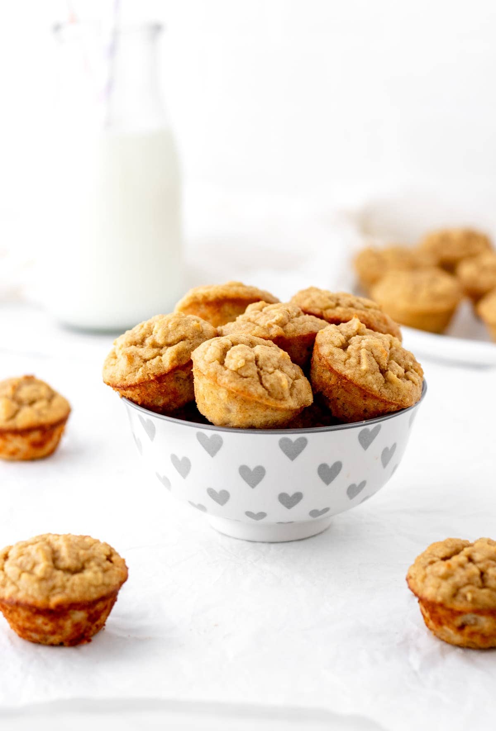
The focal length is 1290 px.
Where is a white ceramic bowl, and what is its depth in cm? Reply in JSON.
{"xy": [270, 468], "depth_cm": 46.1}
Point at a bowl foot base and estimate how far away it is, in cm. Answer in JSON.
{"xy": [270, 530], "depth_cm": 49.3}
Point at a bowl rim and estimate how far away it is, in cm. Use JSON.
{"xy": [282, 431], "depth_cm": 45.4}
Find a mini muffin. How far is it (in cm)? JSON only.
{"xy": [247, 382], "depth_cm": 44.5}
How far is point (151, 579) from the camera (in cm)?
47.1
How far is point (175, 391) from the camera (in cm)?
47.1
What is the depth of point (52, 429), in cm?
56.9
